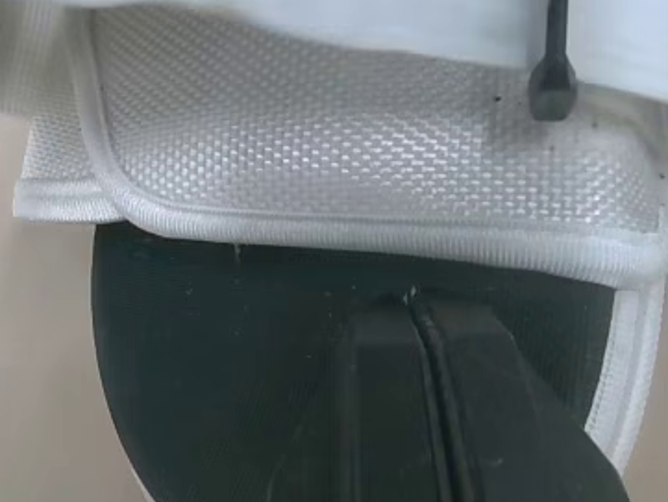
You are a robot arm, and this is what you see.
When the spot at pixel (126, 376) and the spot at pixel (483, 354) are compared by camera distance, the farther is the spot at pixel (126, 376).
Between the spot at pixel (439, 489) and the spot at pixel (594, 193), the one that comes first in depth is the spot at pixel (439, 489).
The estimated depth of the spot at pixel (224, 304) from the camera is 11 cm.
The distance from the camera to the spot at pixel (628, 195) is 9 cm.
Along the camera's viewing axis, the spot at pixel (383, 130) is 9 cm out.
